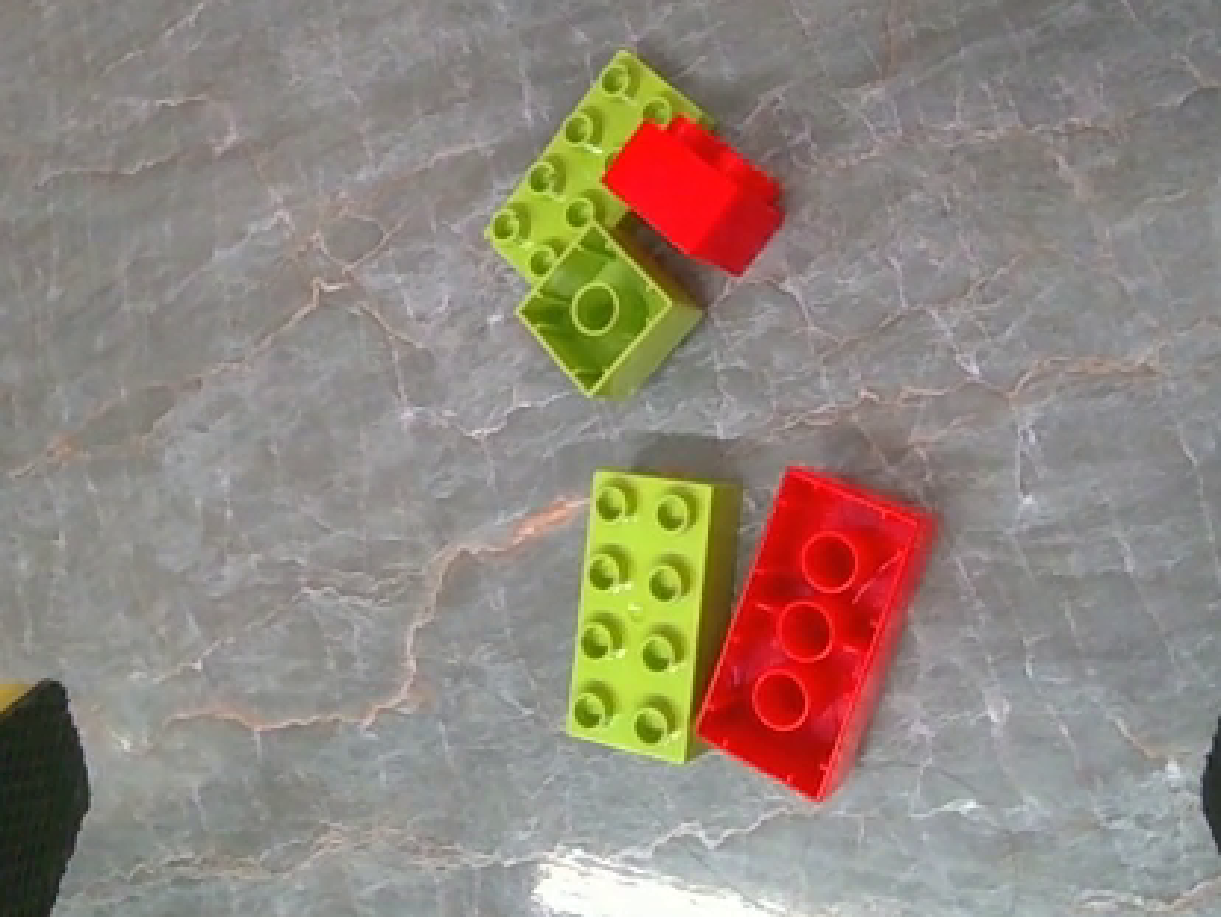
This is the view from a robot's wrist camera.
Does the lime brick seen at [662, 535] have a width larger than 70 mm?
No

Does the red lego seen at [839, 564] have a width larger than 80 mm?
No

How far does the lime brick seen at [662, 535] sit from the red lego seen at [839, 564] (mm)? Just the number.
42

